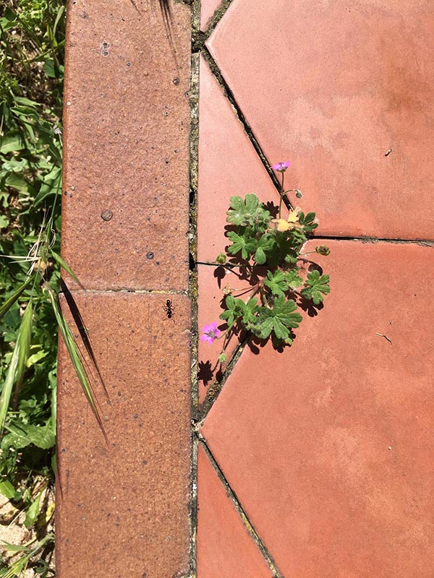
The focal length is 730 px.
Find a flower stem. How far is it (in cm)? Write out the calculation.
Location: (281, 196)
Edges: (279, 218), (283, 173)
Span in pixels = √((283 - 279)² + (218 - 173)²) = 45 px
Real span ≈ 2.5 cm
Distance from the camera = focal length × real span / span in pixels = 730 × 2.5 / 45 = 40.6 cm
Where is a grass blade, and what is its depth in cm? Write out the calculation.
Location: (74, 356)
Edges: (47, 287), (105, 436)
Span in pixels = √((105 - 47)² + (436 - 287)²) = 160 px
Real span ≈ 8.2 cm
Distance from the camera = focal length × real span / span in pixels = 730 × 8.2 / 160 = 37.4 cm
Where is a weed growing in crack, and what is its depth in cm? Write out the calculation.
Location: (269, 269)
Edges: (259, 339), (286, 161)
Span in pixels = √((286 - 259)² + (339 - 161)²) = 180 px
Real span ≈ 10.0 cm
Distance from the camera = focal length × real span / span in pixels = 730 × 10.0 / 180 = 40.6 cm
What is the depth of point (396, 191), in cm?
42.6
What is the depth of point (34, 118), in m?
0.462
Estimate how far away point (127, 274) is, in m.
0.414
